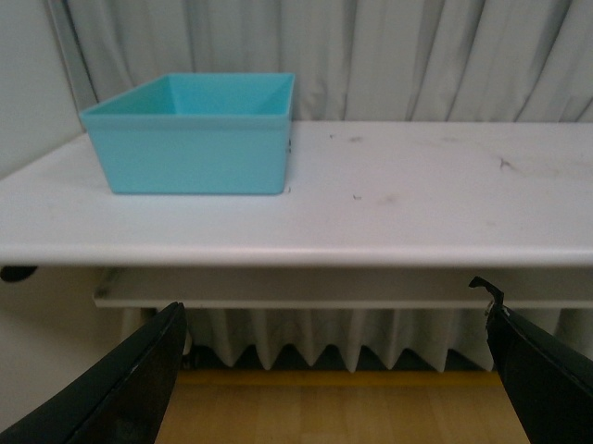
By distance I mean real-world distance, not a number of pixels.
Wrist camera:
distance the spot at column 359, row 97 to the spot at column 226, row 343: 25.3 inches
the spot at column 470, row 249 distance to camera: 16.0 inches
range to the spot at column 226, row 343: 35.9 inches
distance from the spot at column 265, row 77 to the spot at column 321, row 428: 30.9 inches
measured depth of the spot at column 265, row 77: 25.7 inches
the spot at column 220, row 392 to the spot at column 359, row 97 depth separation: 8.7 inches
